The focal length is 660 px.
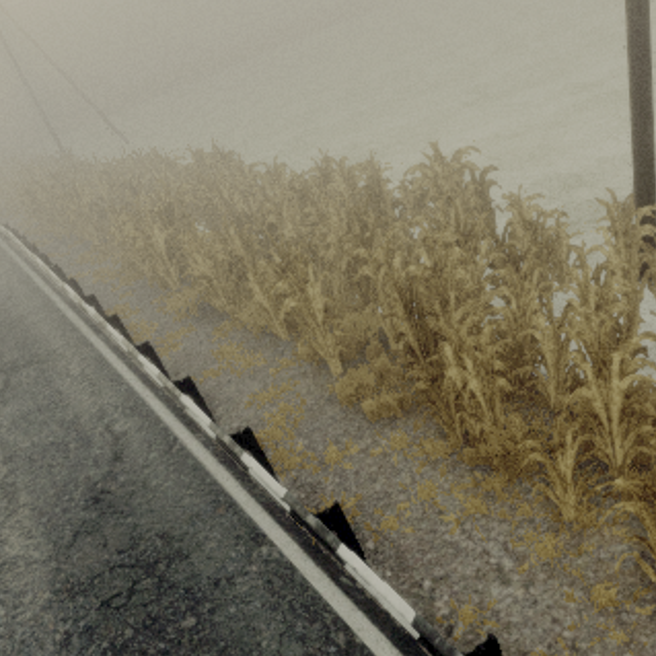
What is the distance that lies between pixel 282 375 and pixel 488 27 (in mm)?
32655

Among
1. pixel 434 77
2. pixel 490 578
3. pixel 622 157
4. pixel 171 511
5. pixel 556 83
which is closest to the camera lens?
pixel 490 578

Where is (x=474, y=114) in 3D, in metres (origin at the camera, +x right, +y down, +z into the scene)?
(4.90, -7.02, 22.13)

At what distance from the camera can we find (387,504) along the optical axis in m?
7.11

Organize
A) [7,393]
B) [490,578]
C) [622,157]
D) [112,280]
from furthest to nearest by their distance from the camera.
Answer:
[112,280], [622,157], [7,393], [490,578]

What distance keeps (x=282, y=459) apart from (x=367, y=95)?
88.0 feet

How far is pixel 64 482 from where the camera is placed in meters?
9.46

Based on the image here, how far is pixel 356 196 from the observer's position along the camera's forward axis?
49.4 ft

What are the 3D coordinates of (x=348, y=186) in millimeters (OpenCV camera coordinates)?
(503, -3136, 15006)

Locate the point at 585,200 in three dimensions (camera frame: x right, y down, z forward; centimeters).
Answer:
(516, -251, 1311)

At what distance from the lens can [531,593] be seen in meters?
5.54

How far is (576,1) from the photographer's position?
33973mm

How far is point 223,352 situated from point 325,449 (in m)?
3.98

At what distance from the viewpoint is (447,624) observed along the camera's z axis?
556cm

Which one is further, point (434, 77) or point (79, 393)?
point (434, 77)

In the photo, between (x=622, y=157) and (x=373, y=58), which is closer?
(x=622, y=157)

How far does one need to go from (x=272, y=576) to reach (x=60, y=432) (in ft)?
18.9

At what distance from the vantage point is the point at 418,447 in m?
7.75

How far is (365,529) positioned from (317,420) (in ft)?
7.61

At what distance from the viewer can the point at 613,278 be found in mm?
7752

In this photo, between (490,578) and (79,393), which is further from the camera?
(79,393)
